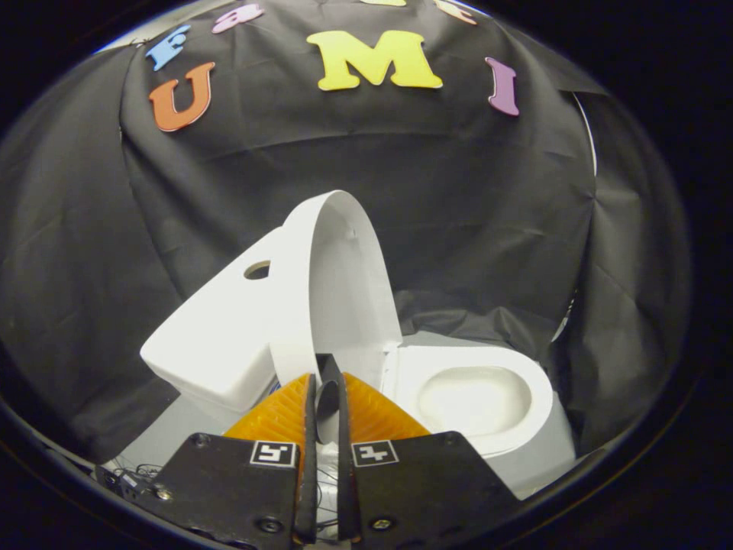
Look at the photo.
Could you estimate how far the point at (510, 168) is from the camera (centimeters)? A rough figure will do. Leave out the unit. 70
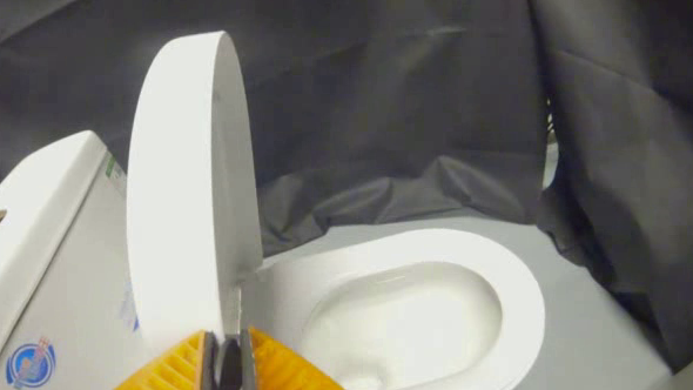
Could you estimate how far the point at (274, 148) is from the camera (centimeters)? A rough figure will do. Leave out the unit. 99
